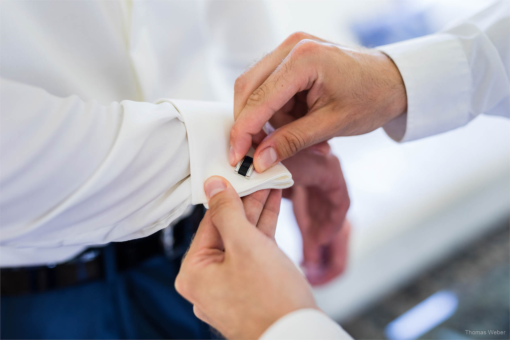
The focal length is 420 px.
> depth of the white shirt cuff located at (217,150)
Looks like 311mm.
